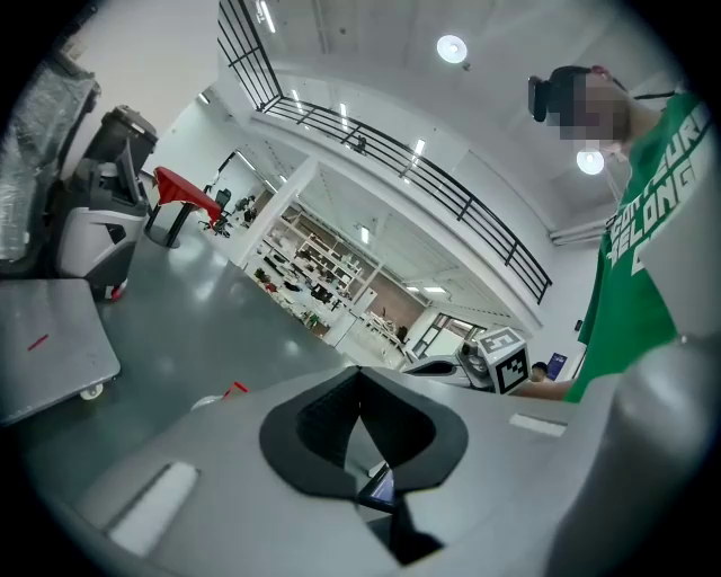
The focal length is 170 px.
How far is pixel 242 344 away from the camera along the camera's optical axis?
4.414ft

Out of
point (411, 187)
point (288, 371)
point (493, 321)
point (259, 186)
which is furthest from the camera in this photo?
point (259, 186)

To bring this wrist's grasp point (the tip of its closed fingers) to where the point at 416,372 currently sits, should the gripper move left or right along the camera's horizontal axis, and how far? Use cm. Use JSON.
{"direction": "right", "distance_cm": 8.7}

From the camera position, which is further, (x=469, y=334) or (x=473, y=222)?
(x=469, y=334)

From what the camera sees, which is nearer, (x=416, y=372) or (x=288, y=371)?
(x=416, y=372)

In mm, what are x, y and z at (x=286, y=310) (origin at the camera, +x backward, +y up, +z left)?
(-2931, -407, 1321)

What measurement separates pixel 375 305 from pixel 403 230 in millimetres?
4512

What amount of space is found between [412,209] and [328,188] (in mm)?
2691

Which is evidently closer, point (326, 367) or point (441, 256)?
point (326, 367)

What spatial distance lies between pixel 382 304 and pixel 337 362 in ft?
17.42

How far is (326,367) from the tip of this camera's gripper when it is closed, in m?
2.23

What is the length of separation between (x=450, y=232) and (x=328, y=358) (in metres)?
2.68

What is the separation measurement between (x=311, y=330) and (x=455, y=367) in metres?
2.79

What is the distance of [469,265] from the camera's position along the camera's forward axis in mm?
2473

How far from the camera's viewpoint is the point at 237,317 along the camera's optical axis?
1.61m

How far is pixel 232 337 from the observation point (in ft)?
4.30

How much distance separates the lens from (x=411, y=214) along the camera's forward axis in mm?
2476

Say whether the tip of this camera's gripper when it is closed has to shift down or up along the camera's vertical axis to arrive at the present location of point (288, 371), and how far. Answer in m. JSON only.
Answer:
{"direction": "down", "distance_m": 0.769}

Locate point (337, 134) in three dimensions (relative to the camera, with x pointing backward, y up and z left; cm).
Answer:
(-286.0, 323.5, 47.1)

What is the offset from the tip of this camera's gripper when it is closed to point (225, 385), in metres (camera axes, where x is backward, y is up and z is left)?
(-0.766, -0.605, 0.905)

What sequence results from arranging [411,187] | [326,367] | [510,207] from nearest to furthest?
[326,367], [411,187], [510,207]

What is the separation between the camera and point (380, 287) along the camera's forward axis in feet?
24.64

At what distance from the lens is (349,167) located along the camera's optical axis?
2486 millimetres

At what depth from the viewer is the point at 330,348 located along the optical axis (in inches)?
105.94

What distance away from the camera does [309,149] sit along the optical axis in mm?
2506

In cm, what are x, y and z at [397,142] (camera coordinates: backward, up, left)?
(-265.1, 279.8, -71.6)

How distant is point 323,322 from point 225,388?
6.808 feet
